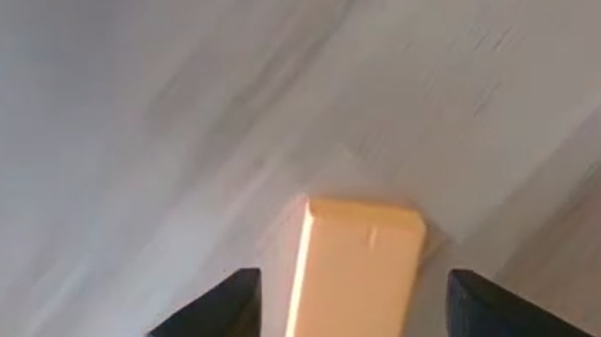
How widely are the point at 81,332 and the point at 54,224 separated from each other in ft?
0.109

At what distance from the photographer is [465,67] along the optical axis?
139mm

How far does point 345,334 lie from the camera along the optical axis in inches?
5.63

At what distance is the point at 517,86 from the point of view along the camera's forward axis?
0.140 meters

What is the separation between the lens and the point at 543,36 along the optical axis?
13.7 centimetres

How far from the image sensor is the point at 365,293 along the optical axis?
0.460 feet

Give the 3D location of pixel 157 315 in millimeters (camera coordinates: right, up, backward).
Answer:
(-40, -42, -156)

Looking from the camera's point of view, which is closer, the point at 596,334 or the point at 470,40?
the point at 470,40

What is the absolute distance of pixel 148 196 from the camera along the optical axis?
5.77 inches

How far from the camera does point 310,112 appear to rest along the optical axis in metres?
0.141

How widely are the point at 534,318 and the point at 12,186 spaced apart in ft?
0.420

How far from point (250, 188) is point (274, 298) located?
3.3 centimetres

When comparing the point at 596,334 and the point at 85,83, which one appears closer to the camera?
the point at 85,83

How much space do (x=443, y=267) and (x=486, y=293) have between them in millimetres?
62

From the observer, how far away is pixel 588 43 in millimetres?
137

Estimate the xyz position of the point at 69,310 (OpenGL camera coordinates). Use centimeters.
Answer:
(-6.5, -4.0, -15.5)

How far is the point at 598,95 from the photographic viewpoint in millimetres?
141

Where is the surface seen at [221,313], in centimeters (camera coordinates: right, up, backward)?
(-1.2, -2.2, -8.2)

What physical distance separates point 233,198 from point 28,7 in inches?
2.61

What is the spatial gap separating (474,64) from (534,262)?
59 mm
